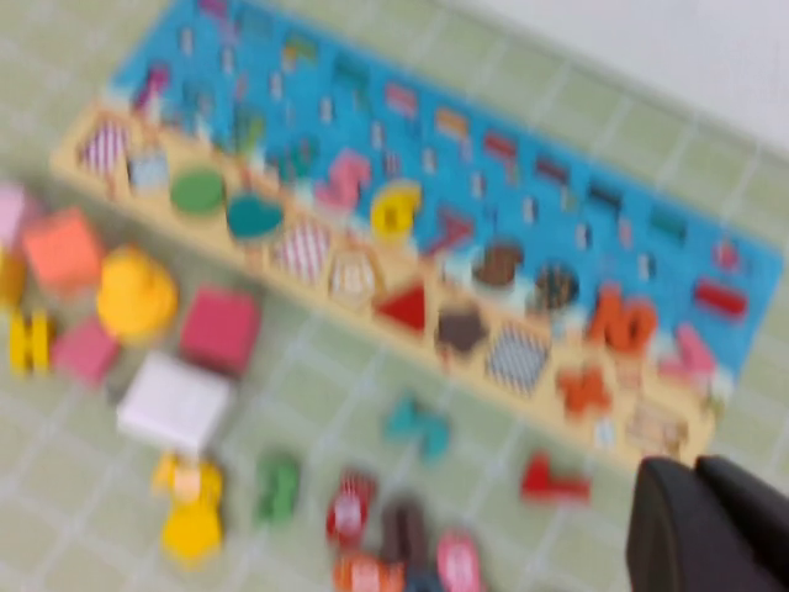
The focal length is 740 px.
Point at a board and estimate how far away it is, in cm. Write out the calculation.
Position in the image: (511, 262)
Edge pixels: (118, 71), (735, 377)
Span in pixels = √((735 − 118)² + (377 − 71)²) = 689 px
True span ≈ 46.5 cm
Distance = focal length × true span / span in pixels = 740 × 46.5 / 689 = 49.9 cm
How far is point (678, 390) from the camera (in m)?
0.487
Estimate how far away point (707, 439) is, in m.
0.480
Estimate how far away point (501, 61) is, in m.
0.555
